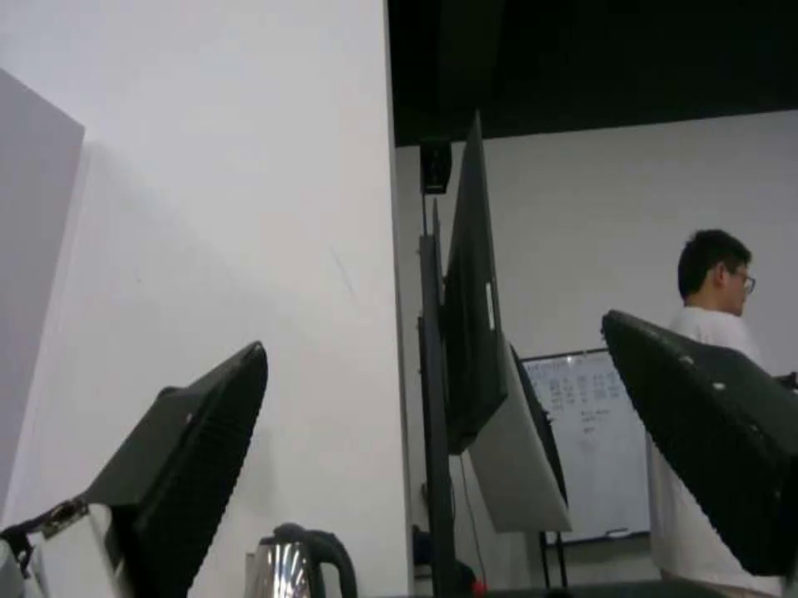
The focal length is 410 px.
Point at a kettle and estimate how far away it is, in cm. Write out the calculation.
Pixel: (289, 557)
Opposite edges: (252, 560), (350, 560)
Span in the image = 350 − 252 = 98 px
Actual span ≈ 17.6 cm
Distance from the camera = focal length × actual span / span in the image = 410 × 17.6 / 98 = 73.6 cm
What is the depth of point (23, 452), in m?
0.94
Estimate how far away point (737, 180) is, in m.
3.36
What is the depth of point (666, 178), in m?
3.40
